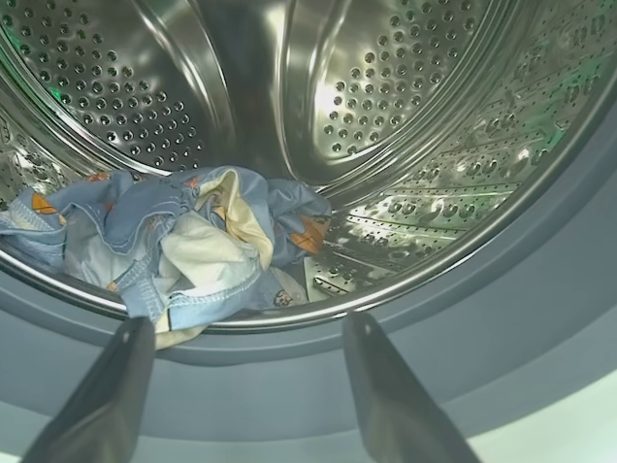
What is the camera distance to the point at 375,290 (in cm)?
23.8

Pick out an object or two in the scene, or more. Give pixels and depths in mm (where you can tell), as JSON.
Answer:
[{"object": "drum", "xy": [79, 49]}, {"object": "clothes", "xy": [164, 244], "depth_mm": 252}]

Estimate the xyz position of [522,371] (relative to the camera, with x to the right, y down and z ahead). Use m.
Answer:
(0.071, 0.047, 0.163)

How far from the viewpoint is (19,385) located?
0.525 feet

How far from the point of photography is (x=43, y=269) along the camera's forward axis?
212mm

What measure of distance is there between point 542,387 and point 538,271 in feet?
0.138

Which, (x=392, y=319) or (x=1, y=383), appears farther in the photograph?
(x=392, y=319)

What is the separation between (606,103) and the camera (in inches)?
6.82

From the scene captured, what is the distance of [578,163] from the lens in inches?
7.11

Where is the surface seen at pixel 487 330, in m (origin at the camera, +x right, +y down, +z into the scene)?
(0.066, 0.037, 0.181)

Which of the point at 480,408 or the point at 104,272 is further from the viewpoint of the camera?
the point at 104,272

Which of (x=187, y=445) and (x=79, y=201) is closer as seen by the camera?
(x=187, y=445)

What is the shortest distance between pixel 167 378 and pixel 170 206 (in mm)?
112

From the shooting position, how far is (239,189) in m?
0.303

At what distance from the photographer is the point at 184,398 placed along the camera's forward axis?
189 mm

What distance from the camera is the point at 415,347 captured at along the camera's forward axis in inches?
7.77

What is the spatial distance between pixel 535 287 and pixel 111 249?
0.650ft

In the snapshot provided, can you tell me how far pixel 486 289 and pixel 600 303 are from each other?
45 millimetres
